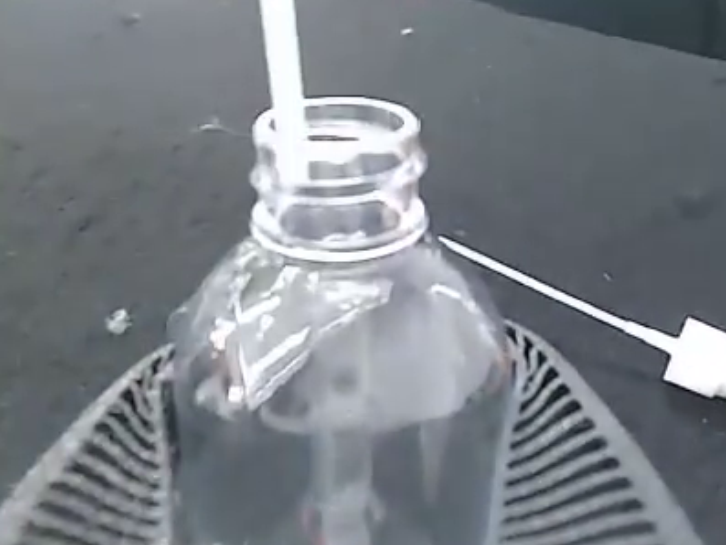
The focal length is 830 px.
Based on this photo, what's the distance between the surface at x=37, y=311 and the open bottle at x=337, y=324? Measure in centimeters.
about 27.0cm
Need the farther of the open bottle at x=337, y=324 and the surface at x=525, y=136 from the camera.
the surface at x=525, y=136
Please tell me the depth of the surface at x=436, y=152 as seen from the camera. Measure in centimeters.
about 38.6cm
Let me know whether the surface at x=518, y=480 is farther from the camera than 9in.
no
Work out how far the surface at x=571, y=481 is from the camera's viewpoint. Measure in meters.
about 0.095m
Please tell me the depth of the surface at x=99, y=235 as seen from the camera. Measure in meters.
about 0.368m
